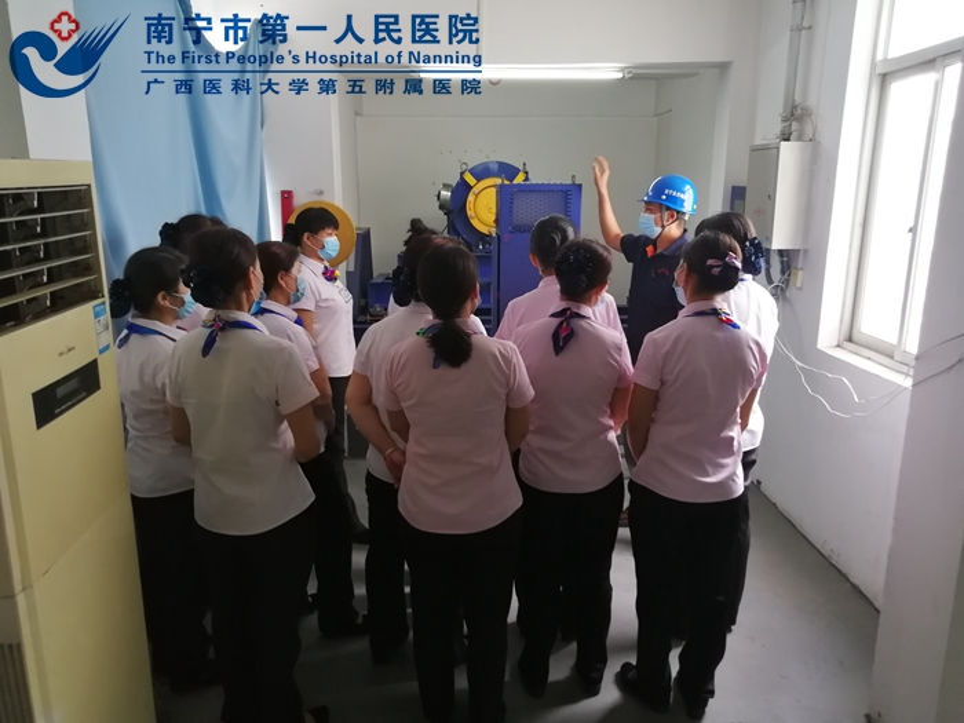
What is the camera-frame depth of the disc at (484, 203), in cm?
490.0
